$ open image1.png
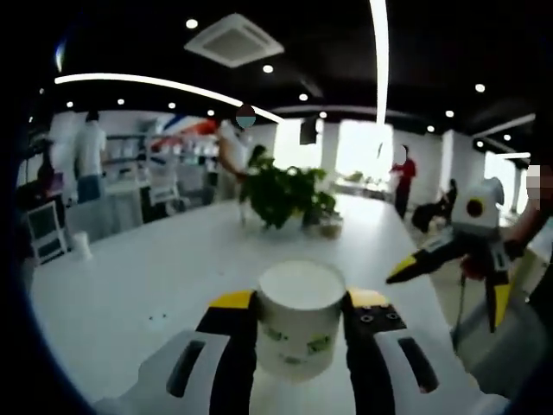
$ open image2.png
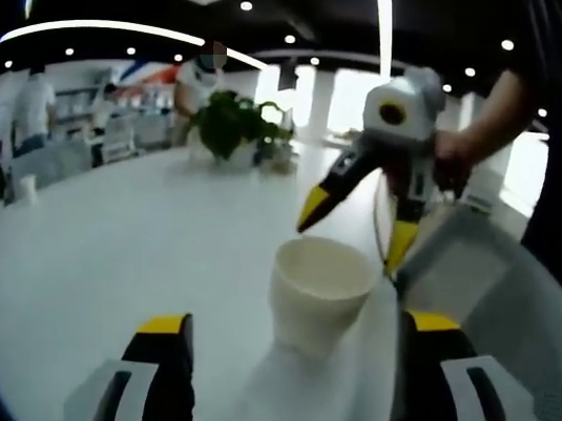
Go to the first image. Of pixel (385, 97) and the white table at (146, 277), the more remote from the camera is pixel (385, 97).
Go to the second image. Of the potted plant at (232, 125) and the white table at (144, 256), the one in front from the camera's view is the white table.
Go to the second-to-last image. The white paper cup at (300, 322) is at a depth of 8 centimeters.
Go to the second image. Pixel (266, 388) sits 15 centimeters from the camera.
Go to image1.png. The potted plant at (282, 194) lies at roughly 64 centimeters from the camera.
